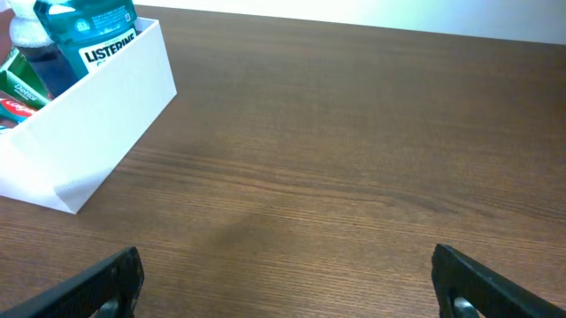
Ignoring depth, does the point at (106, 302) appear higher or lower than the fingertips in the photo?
lower
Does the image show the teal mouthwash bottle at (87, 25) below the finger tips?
no
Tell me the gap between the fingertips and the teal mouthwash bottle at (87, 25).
approx. 26.7 centimeters
